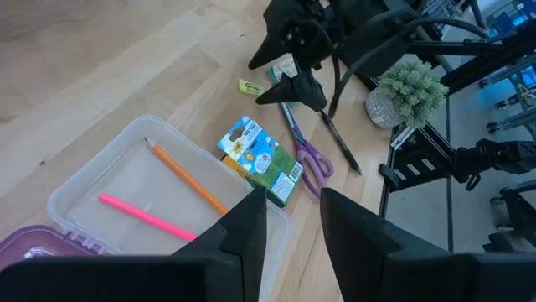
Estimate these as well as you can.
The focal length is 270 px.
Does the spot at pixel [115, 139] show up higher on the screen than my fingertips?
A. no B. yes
B.

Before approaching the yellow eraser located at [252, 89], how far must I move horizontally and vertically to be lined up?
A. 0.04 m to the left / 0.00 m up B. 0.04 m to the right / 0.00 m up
A.

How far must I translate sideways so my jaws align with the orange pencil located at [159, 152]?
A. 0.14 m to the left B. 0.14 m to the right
A.

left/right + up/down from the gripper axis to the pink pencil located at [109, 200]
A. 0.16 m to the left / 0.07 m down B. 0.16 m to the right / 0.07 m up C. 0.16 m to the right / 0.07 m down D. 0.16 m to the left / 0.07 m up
A.

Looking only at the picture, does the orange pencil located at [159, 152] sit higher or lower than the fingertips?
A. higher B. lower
A.

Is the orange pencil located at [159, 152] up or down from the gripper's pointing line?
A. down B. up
A.

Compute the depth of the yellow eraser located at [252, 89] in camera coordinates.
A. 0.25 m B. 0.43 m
B.

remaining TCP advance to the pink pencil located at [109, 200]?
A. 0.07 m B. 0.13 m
B.

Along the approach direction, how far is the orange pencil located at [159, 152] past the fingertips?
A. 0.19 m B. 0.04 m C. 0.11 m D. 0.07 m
A.

